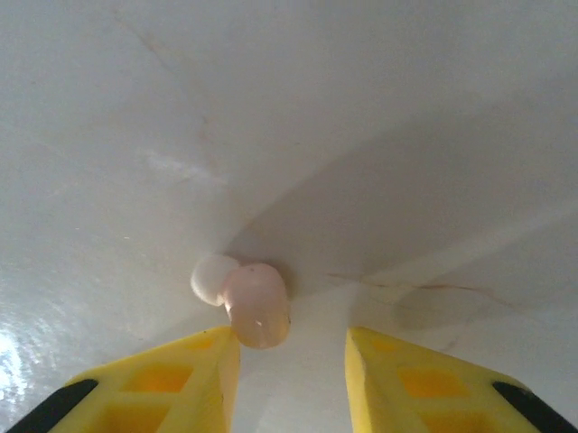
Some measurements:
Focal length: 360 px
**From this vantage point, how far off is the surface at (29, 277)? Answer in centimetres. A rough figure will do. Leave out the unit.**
11

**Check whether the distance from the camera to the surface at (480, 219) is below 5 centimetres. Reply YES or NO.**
NO

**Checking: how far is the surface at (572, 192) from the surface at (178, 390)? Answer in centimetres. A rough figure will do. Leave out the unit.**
8

